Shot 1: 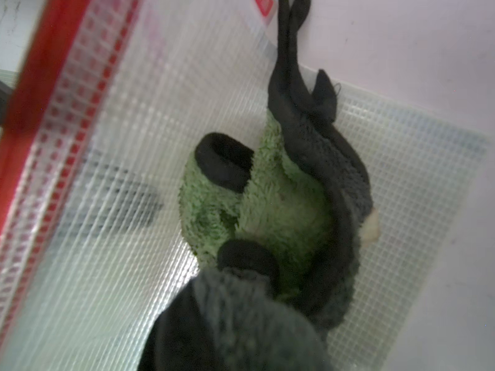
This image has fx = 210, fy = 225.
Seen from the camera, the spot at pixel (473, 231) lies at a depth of 3.0 inches.
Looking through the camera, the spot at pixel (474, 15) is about 3.2 inches away.
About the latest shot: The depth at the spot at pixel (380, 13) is 3.5 inches.
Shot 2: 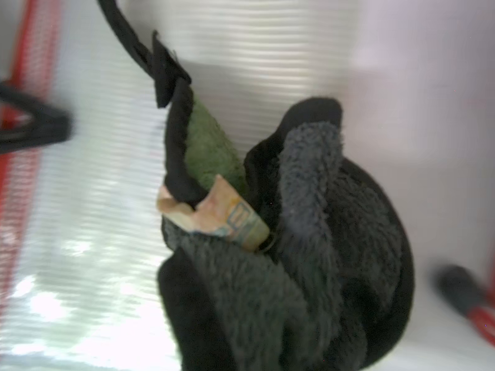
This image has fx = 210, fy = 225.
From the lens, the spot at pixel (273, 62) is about 4.1 inches away.
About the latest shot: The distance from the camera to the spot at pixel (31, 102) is 4.6 inches.
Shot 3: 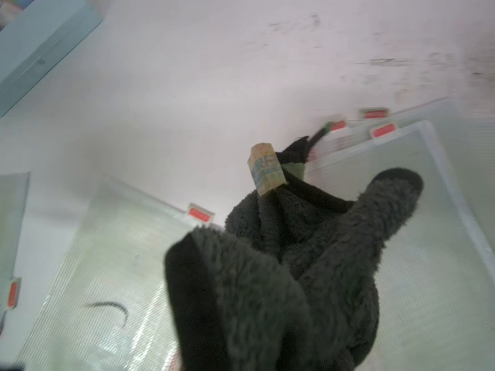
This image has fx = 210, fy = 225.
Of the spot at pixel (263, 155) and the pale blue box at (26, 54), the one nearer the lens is the spot at pixel (263, 155).
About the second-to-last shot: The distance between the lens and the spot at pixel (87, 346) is 5.5 inches.
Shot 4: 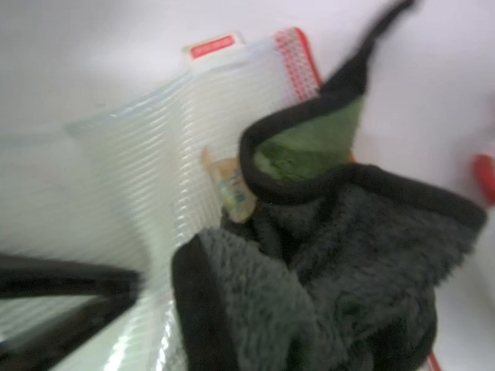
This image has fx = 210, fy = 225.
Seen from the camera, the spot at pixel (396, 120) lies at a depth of 4.1 inches.
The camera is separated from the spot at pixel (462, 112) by 4.0 inches.
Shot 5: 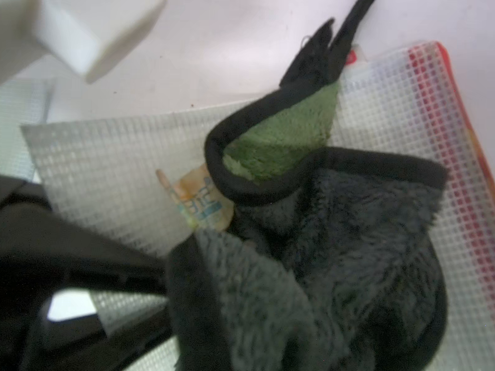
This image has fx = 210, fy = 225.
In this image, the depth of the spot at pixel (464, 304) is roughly 3.1 inches.
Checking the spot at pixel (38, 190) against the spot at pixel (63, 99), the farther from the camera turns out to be the spot at pixel (63, 99).
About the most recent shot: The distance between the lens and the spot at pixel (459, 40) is 3.4 inches.
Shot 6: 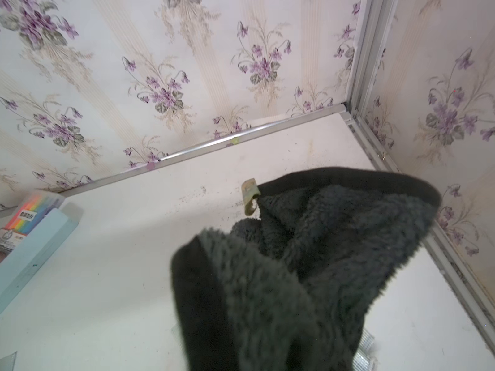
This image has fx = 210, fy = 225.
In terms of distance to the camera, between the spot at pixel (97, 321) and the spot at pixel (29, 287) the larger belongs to the spot at pixel (29, 287).
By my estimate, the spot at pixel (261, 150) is 19.5 inches from the camera.
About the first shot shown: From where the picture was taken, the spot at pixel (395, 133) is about 3.4 inches away.
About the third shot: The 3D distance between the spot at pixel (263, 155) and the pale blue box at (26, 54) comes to 14.0 inches.
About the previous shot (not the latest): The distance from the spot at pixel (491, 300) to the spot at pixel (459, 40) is 4.0 inches.
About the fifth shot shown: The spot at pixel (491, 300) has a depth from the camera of 3.1 inches.
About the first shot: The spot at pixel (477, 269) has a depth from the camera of 3.0 inches.
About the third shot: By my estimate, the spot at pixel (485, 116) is 8.7 inches from the camera.
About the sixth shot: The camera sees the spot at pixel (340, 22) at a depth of 15.8 inches.
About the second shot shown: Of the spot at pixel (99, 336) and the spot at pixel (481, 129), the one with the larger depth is the spot at pixel (99, 336).
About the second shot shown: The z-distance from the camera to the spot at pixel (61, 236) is 5.4 inches.
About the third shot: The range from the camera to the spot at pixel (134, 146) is 10.2 inches.
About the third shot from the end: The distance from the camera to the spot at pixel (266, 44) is 4.4 inches.
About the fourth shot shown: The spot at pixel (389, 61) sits 4.2 inches from the camera.
